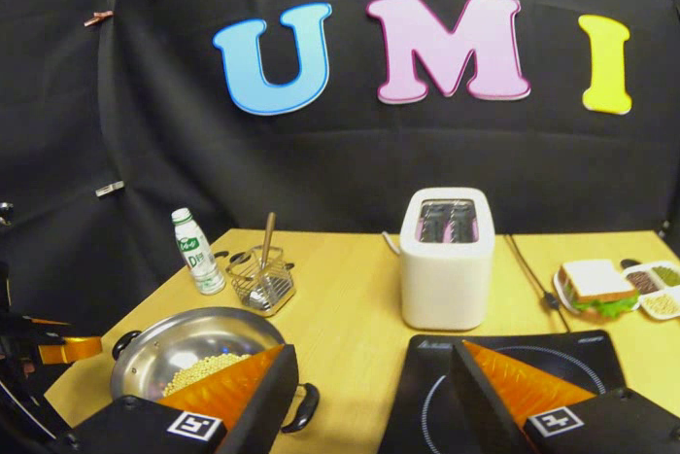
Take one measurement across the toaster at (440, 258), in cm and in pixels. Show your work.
Physical span ≈ 11.8 cm
Opposite edges: (400, 258), (493, 258)
Span in the image = 493 - 400 = 93 px
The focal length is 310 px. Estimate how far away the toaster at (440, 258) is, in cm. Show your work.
Depth = focal length · physical span / span in the image = 310 · 11.8 / 93 = 39.3 cm
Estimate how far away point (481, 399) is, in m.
0.090
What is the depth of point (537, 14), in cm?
54.5
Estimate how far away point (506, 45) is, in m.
0.603
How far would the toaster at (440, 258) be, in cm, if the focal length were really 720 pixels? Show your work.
Depth = focal length · physical span / span in the image = 720 · 11.8 / 93 = 91.4 cm
